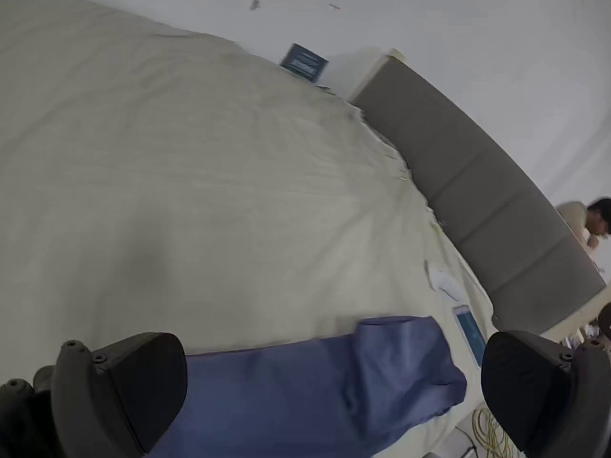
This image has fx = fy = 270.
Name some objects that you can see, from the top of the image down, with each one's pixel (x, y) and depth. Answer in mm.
dark blue box: [301, 62], 1035 mm
gray upholstered headboard: [534, 272], 527 mm

